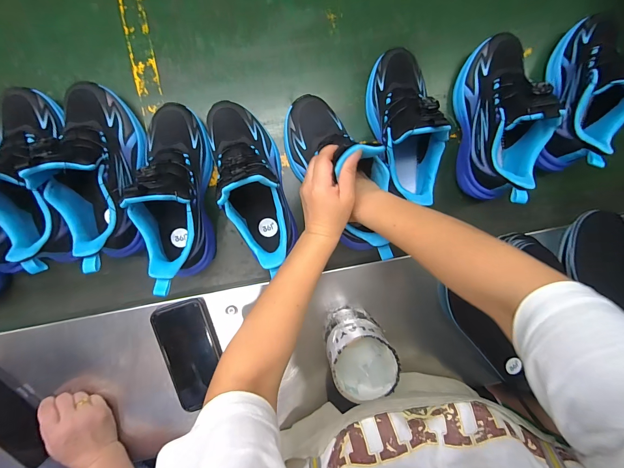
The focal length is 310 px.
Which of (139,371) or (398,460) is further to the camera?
(139,371)

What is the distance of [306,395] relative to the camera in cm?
48.6

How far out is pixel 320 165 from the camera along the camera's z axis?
34.4 cm

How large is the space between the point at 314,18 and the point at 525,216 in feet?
1.544

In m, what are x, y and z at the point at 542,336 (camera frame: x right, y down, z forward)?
(0.161, 0.071, 0.215)

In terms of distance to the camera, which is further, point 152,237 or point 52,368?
point 52,368

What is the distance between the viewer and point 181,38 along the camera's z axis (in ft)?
1.526

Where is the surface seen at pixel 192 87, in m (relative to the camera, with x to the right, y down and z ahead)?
(-0.181, -0.222, 0.468)

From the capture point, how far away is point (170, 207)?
45.8 cm

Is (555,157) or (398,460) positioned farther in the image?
(555,157)

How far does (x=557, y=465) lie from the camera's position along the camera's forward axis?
19.9 centimetres

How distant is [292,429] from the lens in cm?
45.8

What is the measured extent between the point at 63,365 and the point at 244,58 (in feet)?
1.758

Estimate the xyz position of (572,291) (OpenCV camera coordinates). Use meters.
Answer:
(0.186, 0.041, 0.220)

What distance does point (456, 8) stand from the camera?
0.485m

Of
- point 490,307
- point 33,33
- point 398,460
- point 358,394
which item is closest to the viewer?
point 398,460

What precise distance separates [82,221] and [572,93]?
0.693m

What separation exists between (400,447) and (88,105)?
52.3cm

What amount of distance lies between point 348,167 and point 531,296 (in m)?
0.209

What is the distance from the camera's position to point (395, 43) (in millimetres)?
485

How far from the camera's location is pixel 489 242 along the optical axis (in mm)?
269

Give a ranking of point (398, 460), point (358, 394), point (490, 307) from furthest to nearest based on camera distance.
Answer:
point (358, 394) > point (490, 307) > point (398, 460)

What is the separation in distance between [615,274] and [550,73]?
336 mm
